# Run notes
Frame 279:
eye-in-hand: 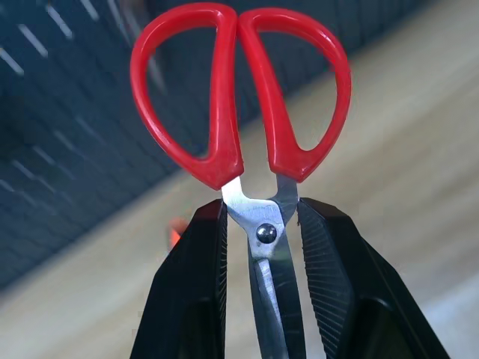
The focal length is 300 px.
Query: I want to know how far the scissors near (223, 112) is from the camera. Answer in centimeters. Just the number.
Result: 9.4
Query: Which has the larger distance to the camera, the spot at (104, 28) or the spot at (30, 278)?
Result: spot at (30, 278)
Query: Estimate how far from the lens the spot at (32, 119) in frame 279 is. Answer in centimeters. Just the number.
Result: 25.5
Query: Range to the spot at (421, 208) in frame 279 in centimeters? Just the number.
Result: 21.1
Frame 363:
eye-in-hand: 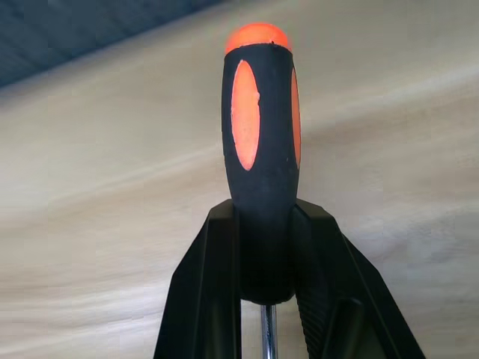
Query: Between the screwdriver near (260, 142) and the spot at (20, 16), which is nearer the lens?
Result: screwdriver near (260, 142)
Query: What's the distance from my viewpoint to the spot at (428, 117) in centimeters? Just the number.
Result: 14.3
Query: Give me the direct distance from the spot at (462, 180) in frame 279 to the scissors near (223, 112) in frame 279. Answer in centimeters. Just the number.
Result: 20.2
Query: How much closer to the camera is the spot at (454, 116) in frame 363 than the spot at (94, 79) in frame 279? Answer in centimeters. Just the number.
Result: 11.0
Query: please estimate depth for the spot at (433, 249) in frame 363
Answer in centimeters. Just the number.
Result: 12.7
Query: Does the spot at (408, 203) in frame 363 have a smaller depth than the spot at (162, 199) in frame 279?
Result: Yes
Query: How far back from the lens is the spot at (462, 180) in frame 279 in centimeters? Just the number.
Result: 20.9
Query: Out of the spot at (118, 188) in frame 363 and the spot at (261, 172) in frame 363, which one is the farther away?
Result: spot at (118, 188) in frame 363
